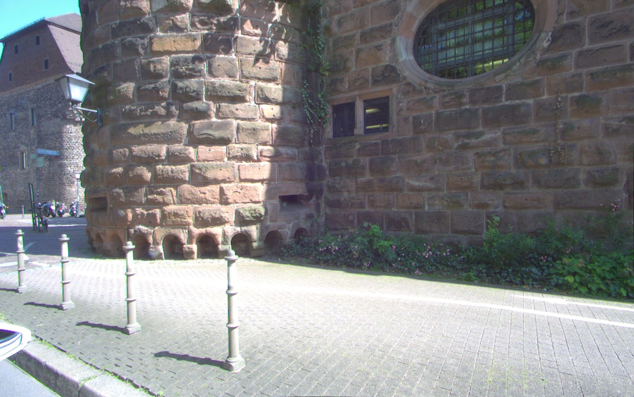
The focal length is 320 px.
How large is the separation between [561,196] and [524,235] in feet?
2.86

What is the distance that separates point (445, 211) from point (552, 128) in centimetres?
229

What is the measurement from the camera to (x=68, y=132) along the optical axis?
3494 cm

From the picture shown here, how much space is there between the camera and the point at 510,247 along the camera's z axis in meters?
5.09

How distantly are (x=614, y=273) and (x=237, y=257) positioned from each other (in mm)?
6417

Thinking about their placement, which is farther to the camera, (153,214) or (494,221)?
(153,214)

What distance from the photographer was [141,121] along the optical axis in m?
6.86

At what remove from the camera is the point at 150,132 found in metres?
6.77

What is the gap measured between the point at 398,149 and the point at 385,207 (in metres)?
1.29

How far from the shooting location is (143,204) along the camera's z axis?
6.84 metres

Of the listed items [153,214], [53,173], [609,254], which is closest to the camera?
[609,254]

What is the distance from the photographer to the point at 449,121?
658 centimetres

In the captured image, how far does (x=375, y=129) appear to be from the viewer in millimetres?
7597

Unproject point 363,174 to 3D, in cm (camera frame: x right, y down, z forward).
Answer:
(108, -67, 762)

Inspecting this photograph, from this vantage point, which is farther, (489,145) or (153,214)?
(153,214)

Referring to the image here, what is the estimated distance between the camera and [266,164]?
7.09 metres

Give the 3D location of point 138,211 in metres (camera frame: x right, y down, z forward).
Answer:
(-3.77, 0.15, 6.84)

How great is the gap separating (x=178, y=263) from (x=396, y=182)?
486 cm

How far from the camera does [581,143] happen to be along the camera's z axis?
555 cm

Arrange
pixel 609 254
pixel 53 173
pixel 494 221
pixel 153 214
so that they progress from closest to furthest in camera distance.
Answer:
pixel 609 254 < pixel 494 221 < pixel 153 214 < pixel 53 173

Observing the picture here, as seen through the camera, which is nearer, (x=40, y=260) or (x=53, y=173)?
(x=40, y=260)

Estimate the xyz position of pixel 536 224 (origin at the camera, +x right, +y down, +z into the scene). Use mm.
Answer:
(3954, 350, 5848)

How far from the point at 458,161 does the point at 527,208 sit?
146cm
